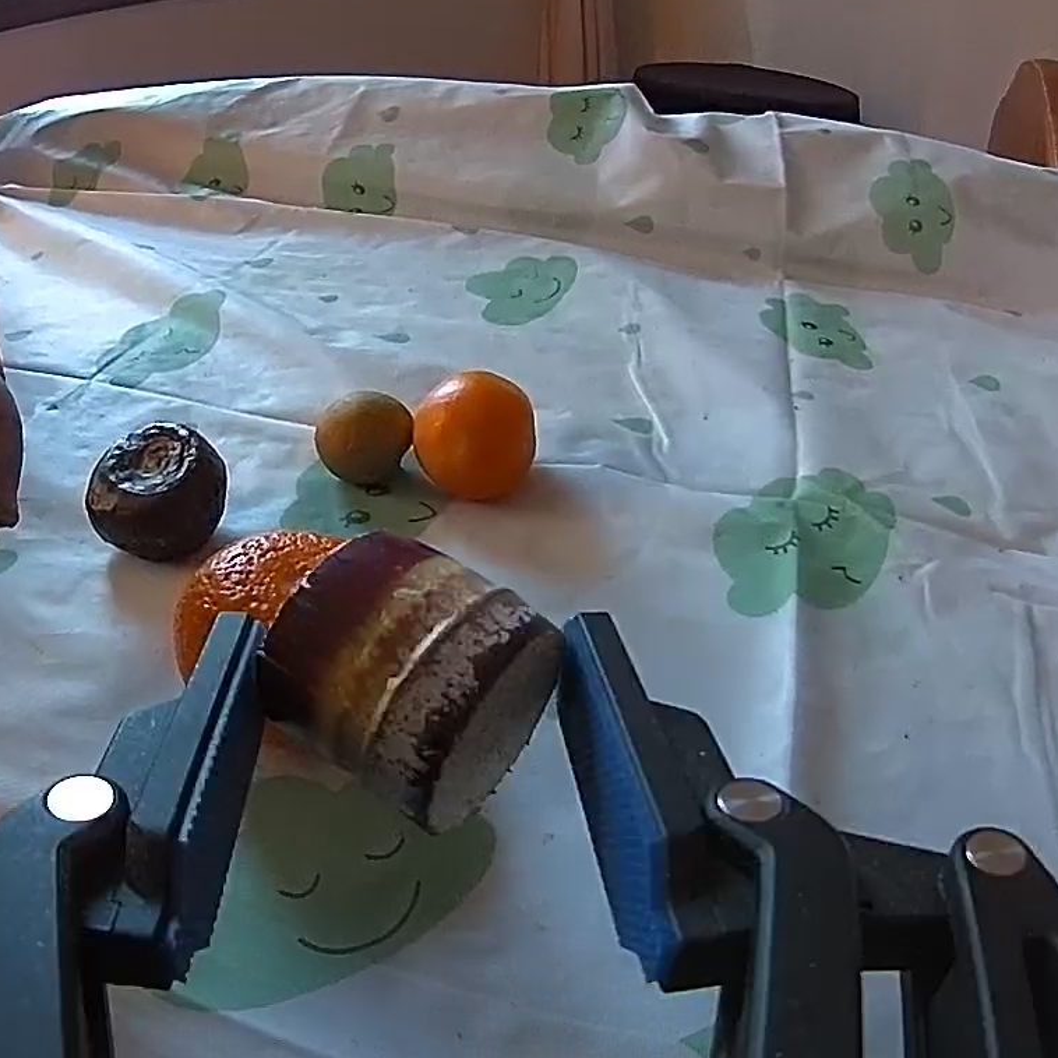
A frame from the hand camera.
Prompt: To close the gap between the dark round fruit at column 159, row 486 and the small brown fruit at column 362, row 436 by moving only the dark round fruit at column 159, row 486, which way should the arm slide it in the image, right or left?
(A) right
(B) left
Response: A

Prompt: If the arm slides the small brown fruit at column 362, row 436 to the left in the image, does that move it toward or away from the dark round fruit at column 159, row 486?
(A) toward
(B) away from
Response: A

